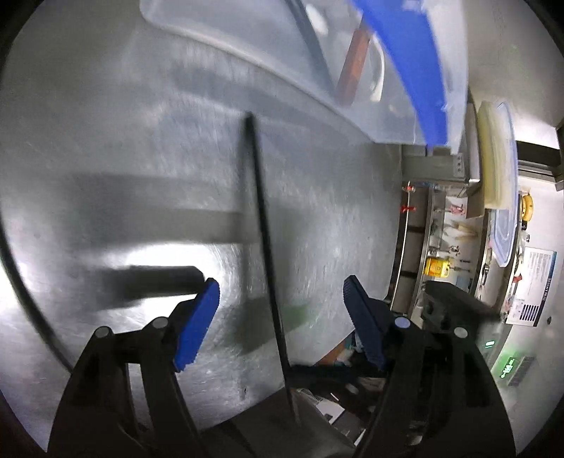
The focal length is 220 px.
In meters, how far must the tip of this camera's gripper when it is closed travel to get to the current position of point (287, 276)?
0.07

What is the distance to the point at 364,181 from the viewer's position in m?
0.31

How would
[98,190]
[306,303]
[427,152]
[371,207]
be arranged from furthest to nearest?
[427,152]
[371,207]
[306,303]
[98,190]

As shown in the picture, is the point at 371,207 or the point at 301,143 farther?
the point at 371,207

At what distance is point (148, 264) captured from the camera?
0.10m

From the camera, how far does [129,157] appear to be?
0.09 m

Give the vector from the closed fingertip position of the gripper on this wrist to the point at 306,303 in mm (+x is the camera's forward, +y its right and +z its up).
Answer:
(93, 27, -44)

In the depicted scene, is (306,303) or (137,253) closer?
(137,253)

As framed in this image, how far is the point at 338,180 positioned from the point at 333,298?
5.95 inches

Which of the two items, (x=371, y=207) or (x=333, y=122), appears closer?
(x=333, y=122)

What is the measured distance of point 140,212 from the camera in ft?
0.32

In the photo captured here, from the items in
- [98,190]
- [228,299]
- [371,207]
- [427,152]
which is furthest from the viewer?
[427,152]

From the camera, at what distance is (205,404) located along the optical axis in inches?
5.27

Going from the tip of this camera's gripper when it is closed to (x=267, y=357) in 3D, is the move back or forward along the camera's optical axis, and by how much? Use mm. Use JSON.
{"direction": "forward", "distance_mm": 55}

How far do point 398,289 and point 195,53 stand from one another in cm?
282.2

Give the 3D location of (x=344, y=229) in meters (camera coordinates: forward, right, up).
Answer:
(0.269, 0.080, 0.001)

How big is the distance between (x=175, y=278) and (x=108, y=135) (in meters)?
0.09

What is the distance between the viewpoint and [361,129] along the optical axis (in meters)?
0.28

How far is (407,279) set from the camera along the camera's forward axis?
2.26m

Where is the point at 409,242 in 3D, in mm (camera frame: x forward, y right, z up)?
(2226, 1497, -147)

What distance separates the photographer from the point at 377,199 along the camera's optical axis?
36.0 cm

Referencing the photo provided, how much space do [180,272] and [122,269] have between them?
0.119ft

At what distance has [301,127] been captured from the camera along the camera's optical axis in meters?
0.19

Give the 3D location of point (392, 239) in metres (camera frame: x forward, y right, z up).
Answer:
(0.481, 0.270, -0.022)

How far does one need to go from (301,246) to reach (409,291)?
265.7 centimetres

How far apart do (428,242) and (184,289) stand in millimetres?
2657

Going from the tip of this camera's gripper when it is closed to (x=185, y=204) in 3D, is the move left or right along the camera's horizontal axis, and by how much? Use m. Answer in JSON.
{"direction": "left", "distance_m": 0.056}
